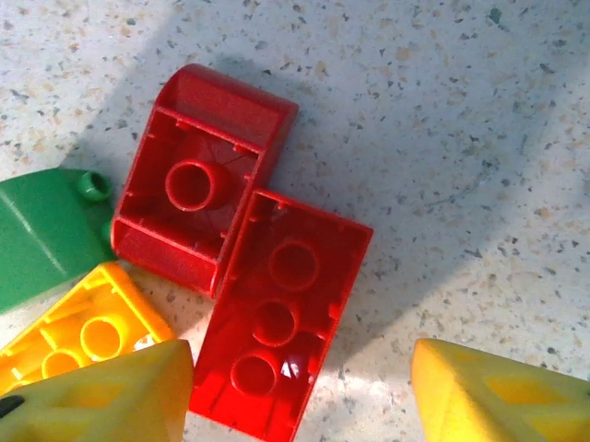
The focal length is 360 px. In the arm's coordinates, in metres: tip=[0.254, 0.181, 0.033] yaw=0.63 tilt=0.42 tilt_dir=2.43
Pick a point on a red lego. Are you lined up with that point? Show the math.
Red lego: pixel (298, 255)
Where the gripper would land: (302, 354)
Offset right in the picture: about -0.001 m
Offset up in the picture: about 0.026 m
Picture right, in the arm's axes = (cos(yaw), sin(yaw)) = (cos(0.63), sin(0.63)) = (0.808, 0.589)
Picture up, in the arm's axes = (-sin(yaw), cos(yaw)) = (-0.589, 0.808)
Move = offset right * picture right + offset up * picture up = -0.001 * (0.808, 0.589) + 0.026 * (-0.589, 0.808) = (-0.016, 0.020) m
Target = tip + move = (0.254, 0.181) + (-0.016, 0.020) = (0.238, 0.201) m
Length of the move = sqrt((-0.016)^2 + 0.020^2) = 0.026 m
Lined up (within 0.02 m)? 0.026 >= 0.02, so no
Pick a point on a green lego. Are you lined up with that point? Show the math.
Green lego: pixel (56, 212)
Where the gripper would land: (302, 354)
Offset right in the picture: about -0.068 m
Offset up in the picture: about 0.039 m
Picture right, in the arm's axes = (cos(yaw), sin(yaw)) = (cos(0.63), sin(0.63)) = (0.808, 0.589)
Picture up, in the arm's axes = (-sin(yaw), cos(yaw)) = (-0.589, 0.808)
Move = offset right * picture right + offset up * picture up = -0.068 * (0.808, 0.589) + 0.039 * (-0.589, 0.808) = (-0.078, -0.009) m
Target = tip + move = (0.254, 0.181) + (-0.078, -0.009) = (0.176, 0.172) m
Length of the move = sqrt((-0.078)^2 + (-0.009)^2) = 0.079 m
Lined up (within 0.02 m)? 0.079 >= 0.02, so no
